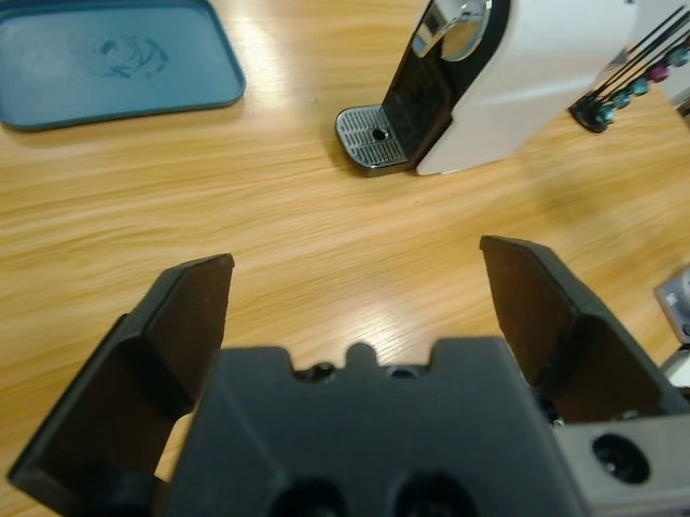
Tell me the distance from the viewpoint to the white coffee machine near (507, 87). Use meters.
0.300 meters
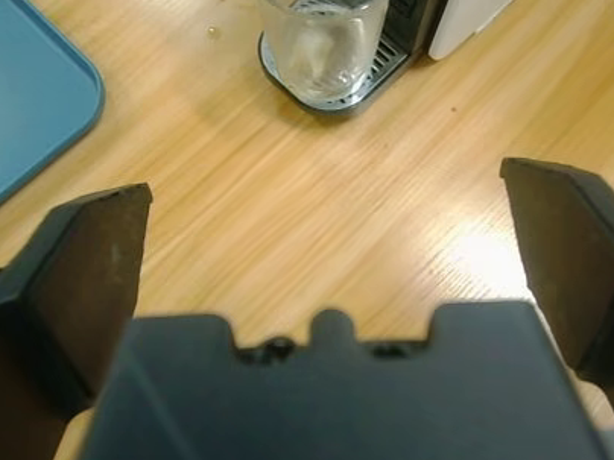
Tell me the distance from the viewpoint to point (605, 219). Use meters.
0.082 meters
